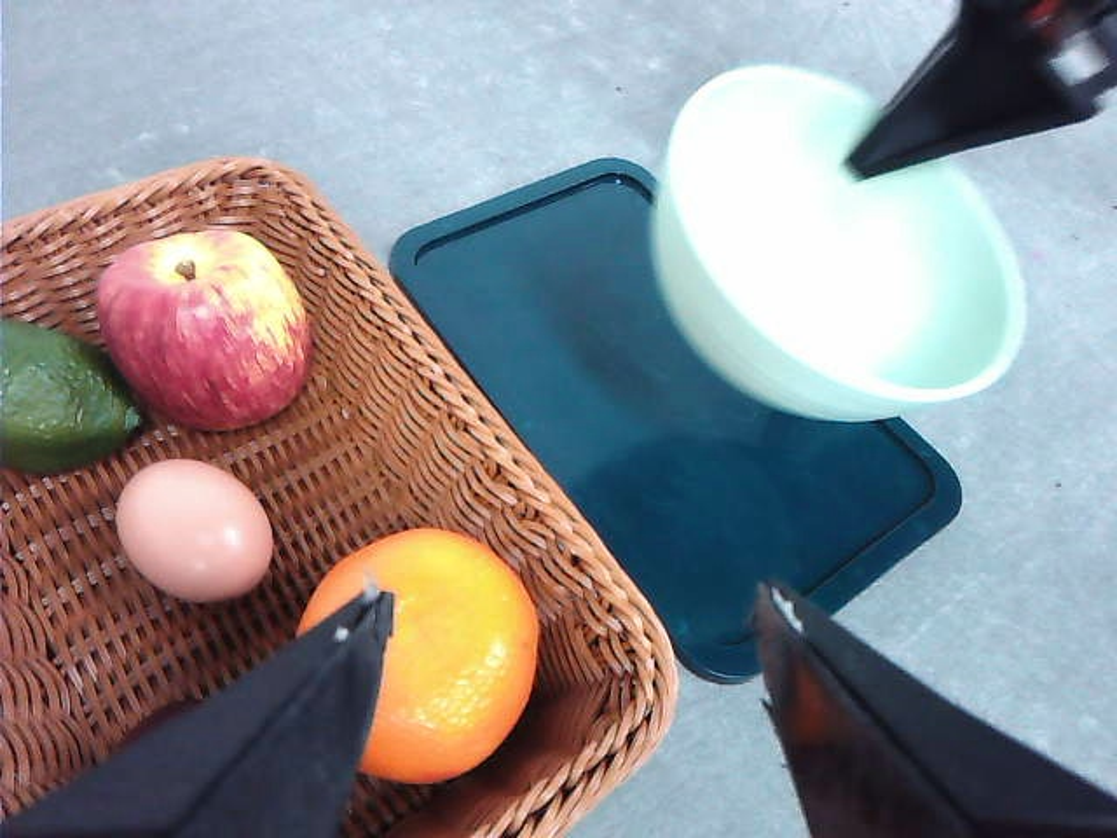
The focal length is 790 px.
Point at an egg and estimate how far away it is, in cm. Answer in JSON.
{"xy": [194, 529], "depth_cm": 26.7}
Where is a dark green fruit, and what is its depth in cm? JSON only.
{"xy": [63, 398], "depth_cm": 28.4}
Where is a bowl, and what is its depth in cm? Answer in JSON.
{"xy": [833, 245], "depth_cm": 33.9}
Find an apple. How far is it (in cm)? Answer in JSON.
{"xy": [205, 327], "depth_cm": 27.9}
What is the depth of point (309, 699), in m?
0.09
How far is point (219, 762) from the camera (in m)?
0.08
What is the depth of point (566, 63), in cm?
52.3
